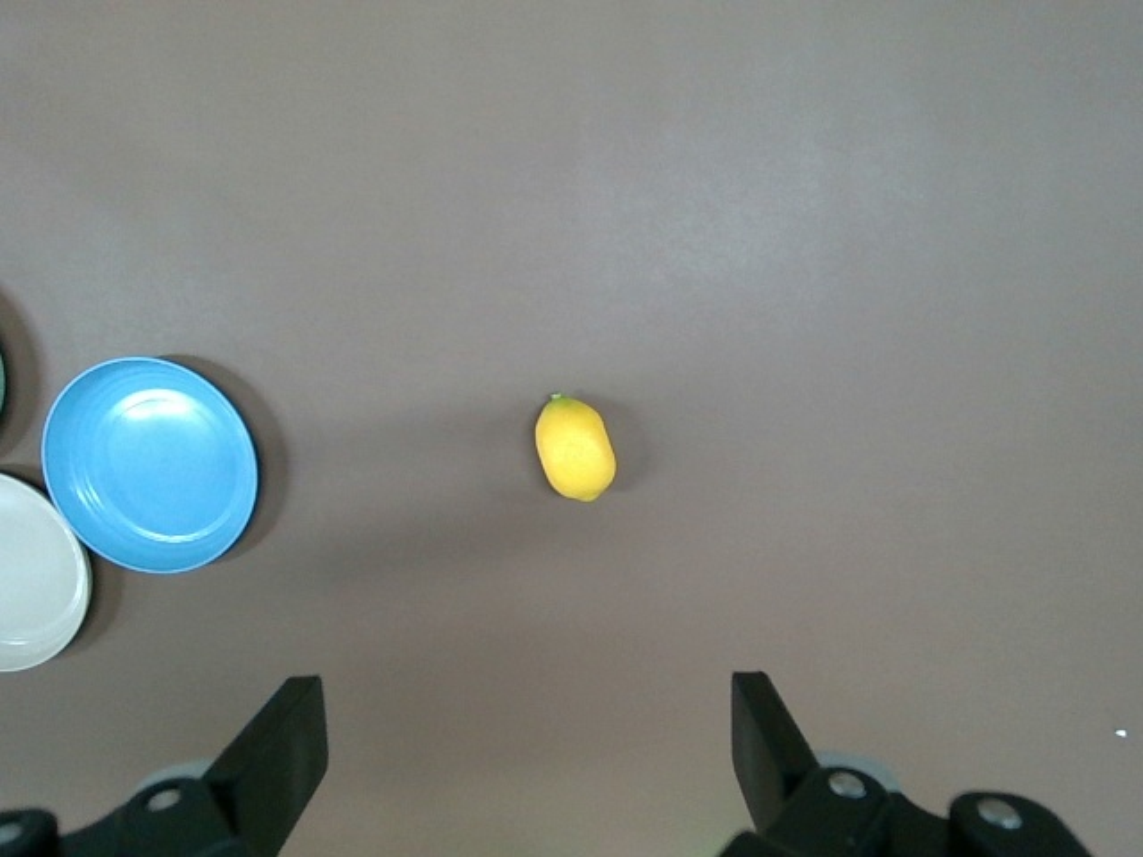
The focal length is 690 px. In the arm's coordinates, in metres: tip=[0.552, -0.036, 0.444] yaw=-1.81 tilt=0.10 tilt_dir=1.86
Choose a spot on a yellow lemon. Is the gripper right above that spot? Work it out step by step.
Yellow lemon: pixel (575, 449)
Where the gripper would land: (599, 424)
Error right in the picture ~ -0.017 m
Error up in the picture ~ -0.018 m
Picture right, in the arm's axes = (cos(yaw), sin(yaw)) = (cos(-1.81), sin(-1.81)) = (-0.237, -0.972)
Picture up, in the arm's axes = (-sin(yaw), cos(yaw)) = (0.972, -0.237)
Move = error right * picture right + error up * picture up = -0.017 * (-0.237, -0.972) + (-0.018) * (0.972, -0.237) = (-0.013, 0.021) m
Goal = tip + move = (0.552, -0.036) + (-0.013, 0.021) = (0.539, -0.015) m
Distance to move = sqrt((-0.013)**2 + 0.021**2) = 0.025 m
Lined up (within 0.02 m)? 0.025 >= 0.02, so no
